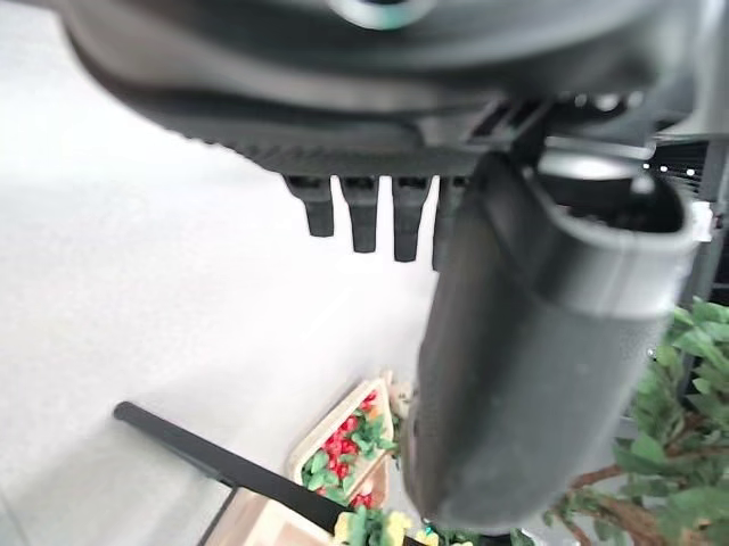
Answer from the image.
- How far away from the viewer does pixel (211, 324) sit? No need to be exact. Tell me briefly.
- 764 millimeters.
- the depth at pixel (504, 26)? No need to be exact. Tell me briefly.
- Around 43 millimeters.
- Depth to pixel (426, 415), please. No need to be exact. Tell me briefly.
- It's roughly 79 millimeters from the lens.
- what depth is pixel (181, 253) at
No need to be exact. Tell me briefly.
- 691 millimeters from the camera.
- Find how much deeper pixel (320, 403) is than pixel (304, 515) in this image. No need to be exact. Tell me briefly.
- 775 millimeters farther.
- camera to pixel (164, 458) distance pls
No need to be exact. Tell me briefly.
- 689 millimeters or so.
